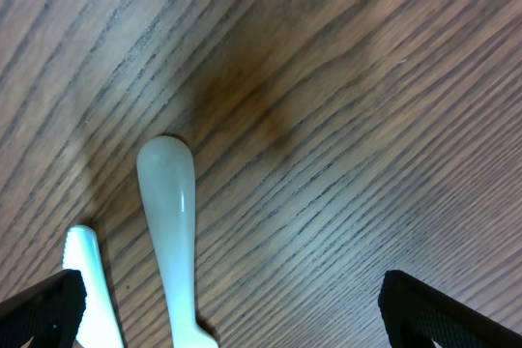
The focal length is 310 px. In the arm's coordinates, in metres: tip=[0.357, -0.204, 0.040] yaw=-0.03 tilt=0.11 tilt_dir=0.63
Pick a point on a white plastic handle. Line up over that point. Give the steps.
White plastic handle: at (166, 178)
Where the gripper would land: (218, 214)
Error right in the image ~ -0.021 m
Error up in the image ~ 0.018 m
Image right, in the arm's axes = (cos(yaw), sin(yaw)) = (cos(-0.03), sin(-0.03)) = (1.000, -0.030)
Image up, in the arm's axes = (-sin(yaw), cos(yaw)) = (0.030, 1.000)
Move = error right * image right + error up * image up = -0.021 * (1.000, -0.030) + 0.018 * (0.030, 1.000) = (-0.020, 0.019) m
New position = tip + move = (0.357, -0.204) + (-0.020, 0.019) = (0.337, -0.185) m
Length of the move = sqrt((-0.020)**2 + 0.019**2) = 0.028 m
Lined up before moving (within 0.02 m)? 0.028 >= 0.02, so no
